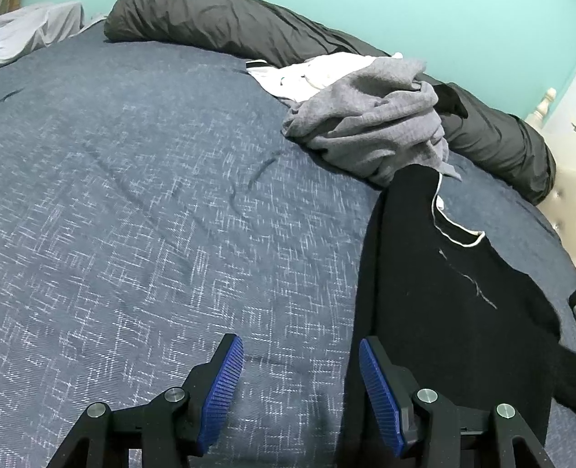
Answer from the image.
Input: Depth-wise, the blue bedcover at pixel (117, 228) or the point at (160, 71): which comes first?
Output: The blue bedcover at pixel (117, 228)
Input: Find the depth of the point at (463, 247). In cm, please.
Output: Approximately 35.8 centimetres
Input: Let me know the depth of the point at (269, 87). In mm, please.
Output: Approximately 533 millimetres
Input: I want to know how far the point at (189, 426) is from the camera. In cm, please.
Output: Approximately 5.9 centimetres
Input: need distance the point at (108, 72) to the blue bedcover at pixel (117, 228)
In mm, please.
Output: Approximately 452 millimetres
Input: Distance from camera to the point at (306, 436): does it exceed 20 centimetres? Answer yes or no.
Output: No
